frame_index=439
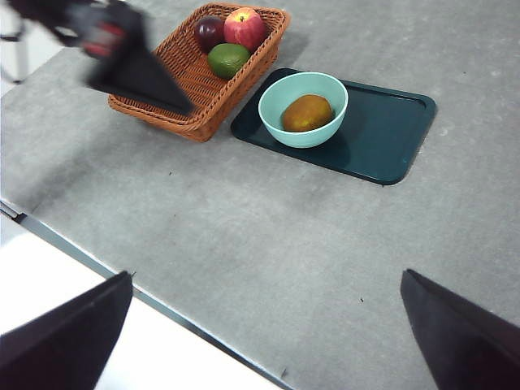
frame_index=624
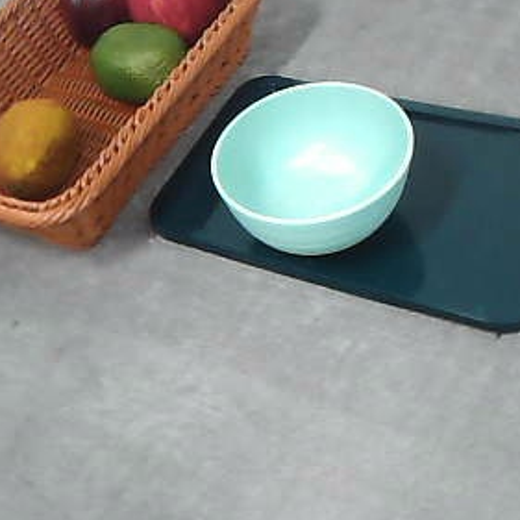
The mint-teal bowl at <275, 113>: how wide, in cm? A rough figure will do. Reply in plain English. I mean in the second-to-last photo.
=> Approximately 12 centimeters.
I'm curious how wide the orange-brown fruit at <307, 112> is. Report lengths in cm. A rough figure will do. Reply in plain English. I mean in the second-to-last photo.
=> 7 centimeters or so.
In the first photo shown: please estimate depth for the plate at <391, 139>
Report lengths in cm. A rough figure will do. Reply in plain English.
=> The depth is 49 centimeters.
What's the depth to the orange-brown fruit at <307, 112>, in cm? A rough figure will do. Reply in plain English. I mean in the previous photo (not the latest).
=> Approximately 49 centimeters.
